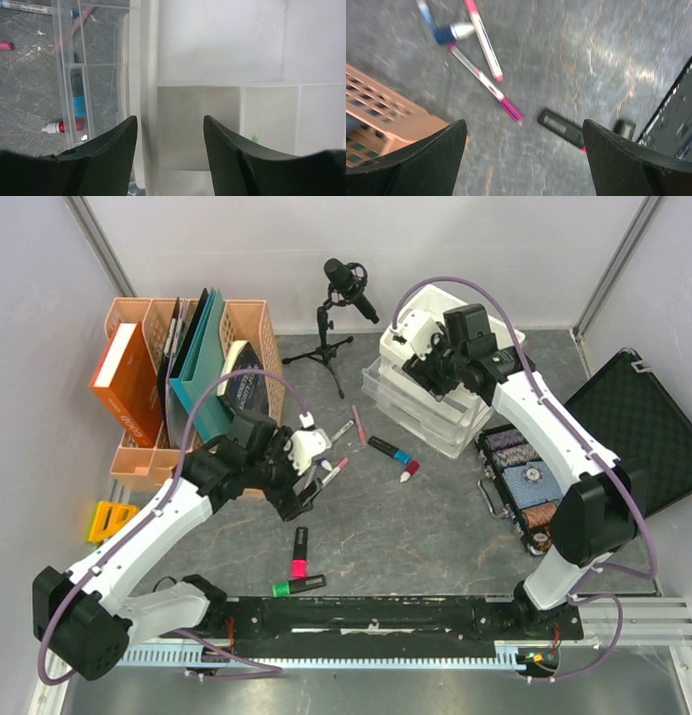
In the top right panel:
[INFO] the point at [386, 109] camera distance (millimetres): 246
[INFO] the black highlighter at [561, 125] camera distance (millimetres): 274
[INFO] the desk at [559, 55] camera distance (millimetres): 274
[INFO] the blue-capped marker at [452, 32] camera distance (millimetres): 261
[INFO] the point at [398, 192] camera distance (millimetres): 71
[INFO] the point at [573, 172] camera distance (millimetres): 296
